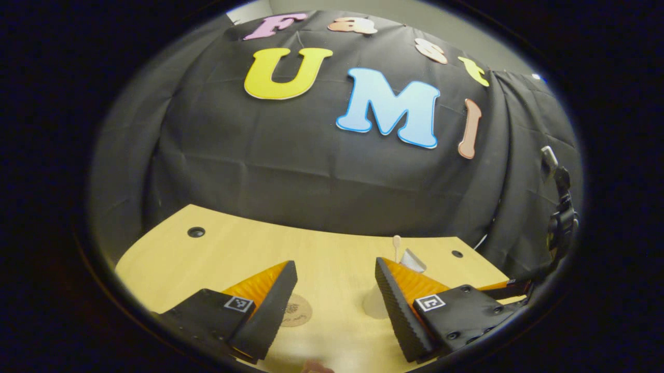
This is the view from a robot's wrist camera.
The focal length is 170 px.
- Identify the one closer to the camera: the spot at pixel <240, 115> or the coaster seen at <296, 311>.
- the coaster seen at <296, 311>
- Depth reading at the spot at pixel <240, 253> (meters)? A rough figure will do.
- 0.37 meters
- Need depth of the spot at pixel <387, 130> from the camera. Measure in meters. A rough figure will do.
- 0.58 meters
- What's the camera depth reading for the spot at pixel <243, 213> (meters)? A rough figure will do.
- 0.60 meters
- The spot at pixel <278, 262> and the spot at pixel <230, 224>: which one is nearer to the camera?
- the spot at pixel <278, 262>
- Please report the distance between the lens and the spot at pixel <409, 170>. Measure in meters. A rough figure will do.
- 0.62 meters
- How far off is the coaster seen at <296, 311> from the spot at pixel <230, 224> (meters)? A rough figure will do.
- 0.40 meters
